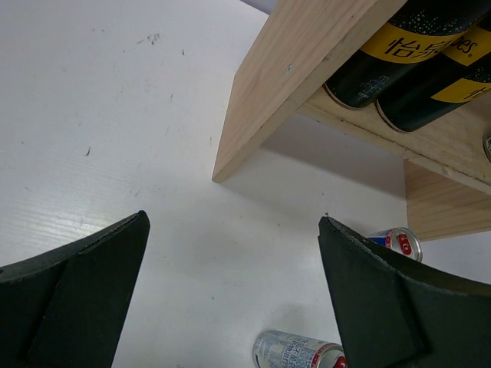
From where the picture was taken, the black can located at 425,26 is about 18.3 cm away.
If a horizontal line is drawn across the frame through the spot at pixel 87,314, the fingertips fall above it.
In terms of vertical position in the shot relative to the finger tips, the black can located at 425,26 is further up.
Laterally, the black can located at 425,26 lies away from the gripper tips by 11.6 cm right.
